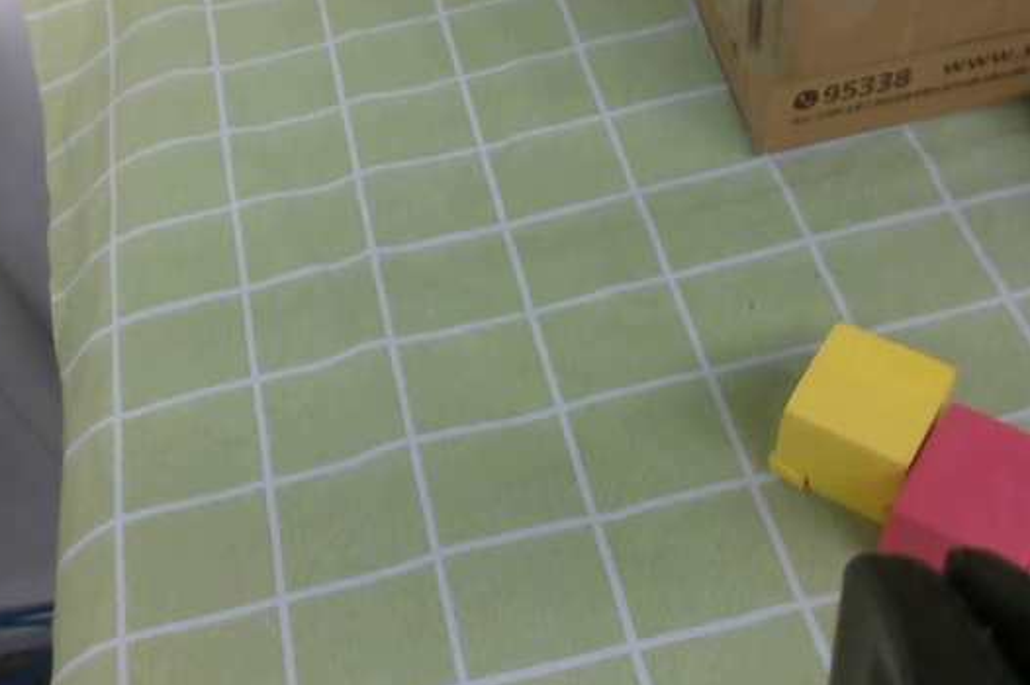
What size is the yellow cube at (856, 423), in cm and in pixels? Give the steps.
Physical size ~ 4.8 cm
Opposite edges: (821, 493), (896, 345)
Apparent size = sqrt((896 - 821)**2 + (493 - 345)**2) = 166 px
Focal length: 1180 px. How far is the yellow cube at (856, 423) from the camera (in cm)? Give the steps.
Depth = focal length * physical size / apparent size = 1180 * 4.8 / 166 = 34.1 cm
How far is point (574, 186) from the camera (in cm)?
43.6
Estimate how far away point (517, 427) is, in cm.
37.8
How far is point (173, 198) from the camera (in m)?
0.460
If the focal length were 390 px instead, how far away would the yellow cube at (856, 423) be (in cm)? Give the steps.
Depth = focal length * physical size / apparent size = 390 * 4.8 / 166 = 11.3 cm
